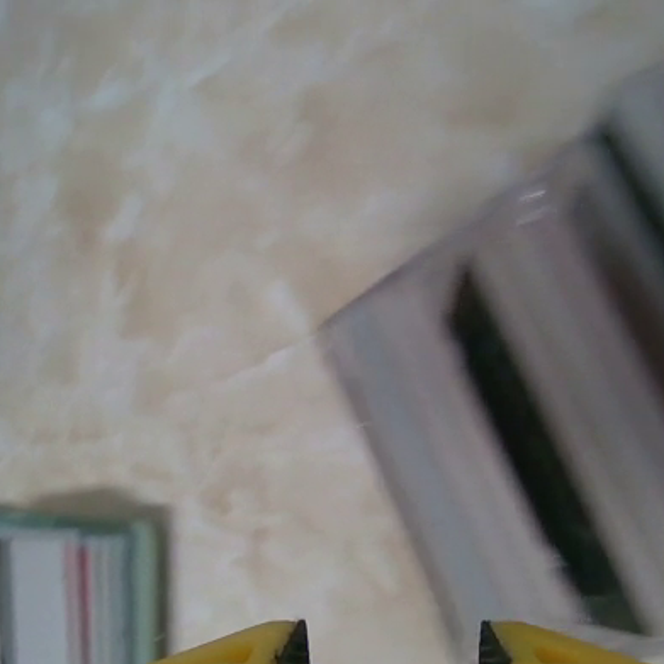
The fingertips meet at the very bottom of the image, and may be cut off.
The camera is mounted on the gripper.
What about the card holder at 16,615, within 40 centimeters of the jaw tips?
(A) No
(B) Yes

B

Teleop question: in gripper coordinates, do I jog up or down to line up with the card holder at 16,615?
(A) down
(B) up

A

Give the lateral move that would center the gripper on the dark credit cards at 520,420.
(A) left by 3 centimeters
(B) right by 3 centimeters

B

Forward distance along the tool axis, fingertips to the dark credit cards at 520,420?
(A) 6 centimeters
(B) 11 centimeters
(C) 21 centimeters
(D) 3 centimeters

A

